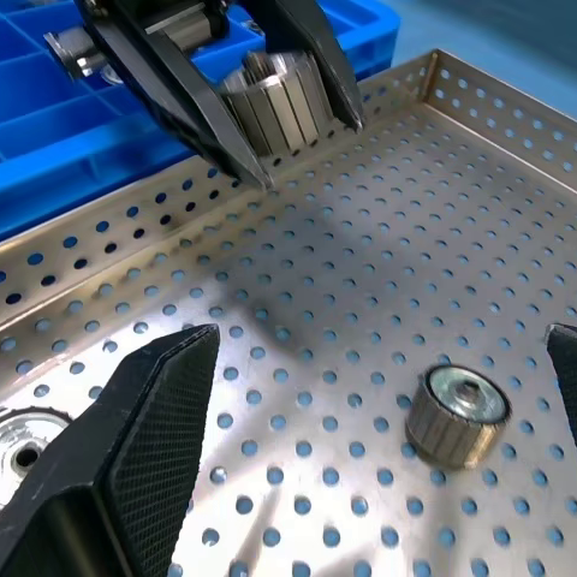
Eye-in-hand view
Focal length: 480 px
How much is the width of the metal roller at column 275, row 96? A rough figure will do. ~3 centimeters
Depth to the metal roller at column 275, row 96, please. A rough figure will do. ~14 centimeters
